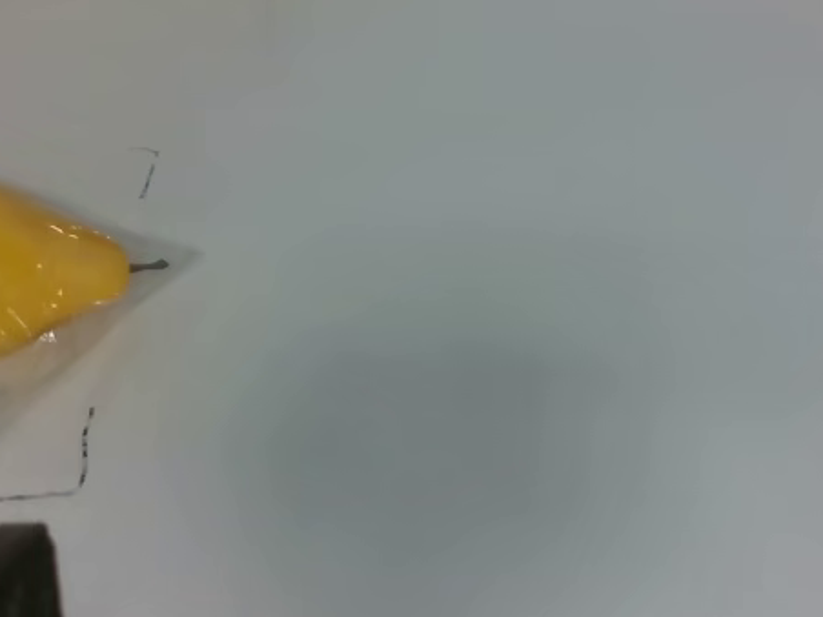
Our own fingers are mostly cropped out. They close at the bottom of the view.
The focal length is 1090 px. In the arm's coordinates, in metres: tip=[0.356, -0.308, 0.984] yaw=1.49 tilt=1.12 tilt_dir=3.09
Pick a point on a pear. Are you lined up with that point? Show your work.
Pear: at (4, 268)
Spot straight below the gripper: below the picture
Offset right in the picture ≈ -0.198 m
Offset up in the picture ≈ 0.268 m
Picture right, in the arm's axes = (cos(yaw), sin(yaw)) = (cos(1.49), sin(1.49)) = (0.081, 0.997)
Picture up, in the arm's axes = (-sin(yaw), cos(yaw)) = (-0.997, 0.081)
Move = offset right × picture right + offset up × picture up = -0.198 × (0.081, 0.997) + 0.268 × (-0.997, 0.081) = (-0.283, -0.176) m
Goal = tip + move = (0.356, -0.308) + (-0.283, -0.176) = (0.073, -0.484) m
Distance to move = √((-0.283)² + (-0.176)²) = 0.333 m
Lined up (within 0.02 m)? 0.333 ≥ 0.02, so no
